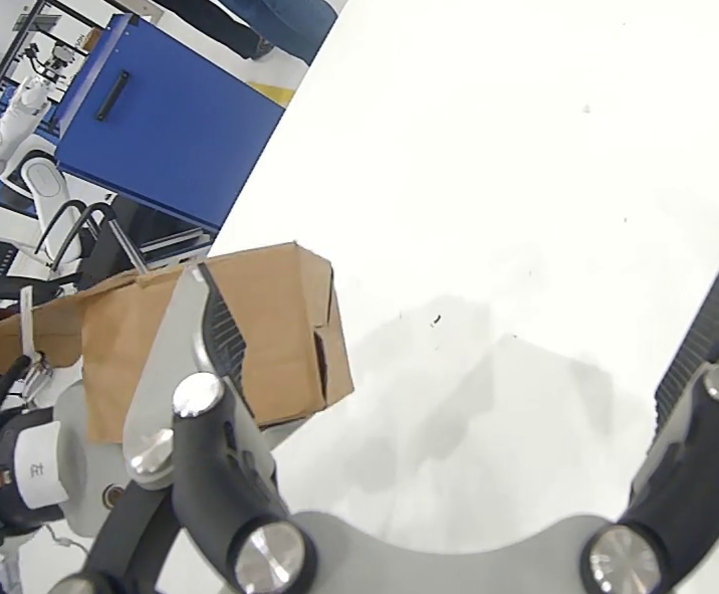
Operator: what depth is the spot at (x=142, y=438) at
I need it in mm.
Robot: Around 91 mm.
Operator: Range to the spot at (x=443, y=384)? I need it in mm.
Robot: Around 369 mm.
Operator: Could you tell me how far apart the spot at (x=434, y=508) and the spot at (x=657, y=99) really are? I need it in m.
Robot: Around 0.328 m.
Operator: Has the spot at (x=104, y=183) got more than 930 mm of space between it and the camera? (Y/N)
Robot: Y.
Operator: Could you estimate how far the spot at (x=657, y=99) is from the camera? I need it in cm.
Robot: Around 30.4 cm.
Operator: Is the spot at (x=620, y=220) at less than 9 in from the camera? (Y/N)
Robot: N.
